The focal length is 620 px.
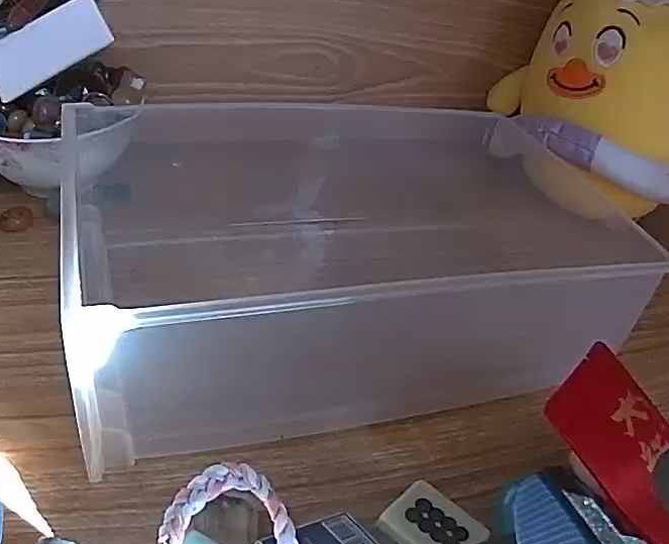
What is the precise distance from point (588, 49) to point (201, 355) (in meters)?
0.342

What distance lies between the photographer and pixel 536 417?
0.878ft

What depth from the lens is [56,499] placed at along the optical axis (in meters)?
0.191

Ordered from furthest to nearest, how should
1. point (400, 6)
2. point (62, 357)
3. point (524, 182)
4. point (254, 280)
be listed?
point (400, 6) > point (524, 182) > point (254, 280) > point (62, 357)

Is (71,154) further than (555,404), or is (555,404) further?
(71,154)

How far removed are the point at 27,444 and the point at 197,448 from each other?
0.066 meters

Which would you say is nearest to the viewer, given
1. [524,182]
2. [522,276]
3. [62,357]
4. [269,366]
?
[269,366]

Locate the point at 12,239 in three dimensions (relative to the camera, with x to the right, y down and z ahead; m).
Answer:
(-0.174, -0.019, 0.306)

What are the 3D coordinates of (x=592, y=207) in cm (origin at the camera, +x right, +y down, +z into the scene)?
(13.5, -3.4, 30.2)

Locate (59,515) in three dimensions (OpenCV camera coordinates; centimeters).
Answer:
(-9.3, 8.4, 18.6)

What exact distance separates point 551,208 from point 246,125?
17.2 centimetres

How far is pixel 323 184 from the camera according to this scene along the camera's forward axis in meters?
0.351

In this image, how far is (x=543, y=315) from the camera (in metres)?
0.239

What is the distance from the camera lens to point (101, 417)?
0.606 feet

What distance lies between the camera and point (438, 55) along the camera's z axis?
46.3cm

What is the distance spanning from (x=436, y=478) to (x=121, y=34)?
33.1cm

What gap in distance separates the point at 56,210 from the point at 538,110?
327 millimetres

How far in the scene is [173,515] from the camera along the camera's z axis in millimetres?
158

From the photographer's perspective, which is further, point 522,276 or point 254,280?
point 254,280

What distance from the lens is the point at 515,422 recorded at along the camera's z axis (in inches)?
10.38

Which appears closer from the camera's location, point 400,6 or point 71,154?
point 71,154

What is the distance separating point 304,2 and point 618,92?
0.725 ft

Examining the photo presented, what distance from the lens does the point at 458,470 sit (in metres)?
0.237
